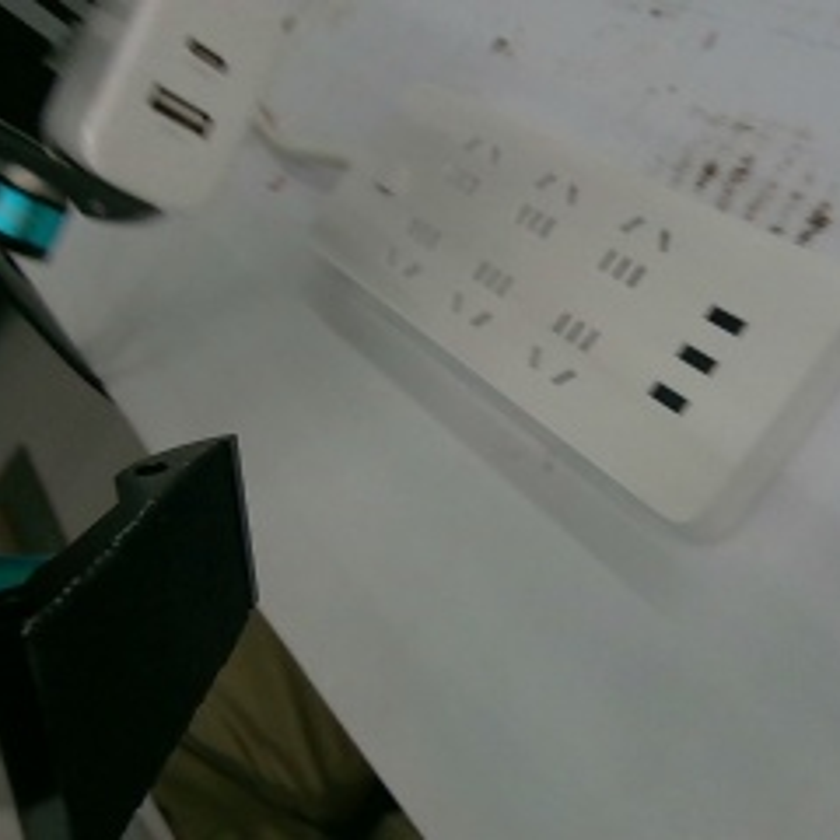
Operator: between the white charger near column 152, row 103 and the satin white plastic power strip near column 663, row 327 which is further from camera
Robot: That's the satin white plastic power strip.
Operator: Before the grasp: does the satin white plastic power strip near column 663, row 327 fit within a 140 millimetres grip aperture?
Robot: yes
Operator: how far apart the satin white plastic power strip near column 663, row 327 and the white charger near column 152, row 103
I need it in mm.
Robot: About 147 millimetres, straight-line.
